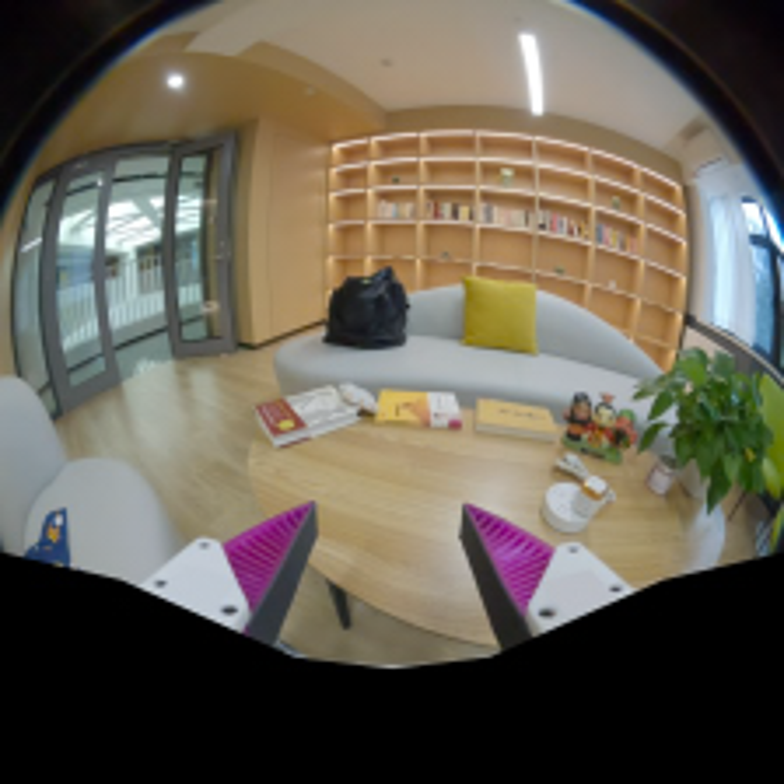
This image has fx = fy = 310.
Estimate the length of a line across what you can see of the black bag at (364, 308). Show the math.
Real span ≈ 35.0 cm
Edge pixels: (330, 308), (407, 308)
Apparent span = 407 - 330 = 77 px
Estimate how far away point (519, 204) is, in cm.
232.8
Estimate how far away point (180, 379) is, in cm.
191.0
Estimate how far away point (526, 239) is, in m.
2.447
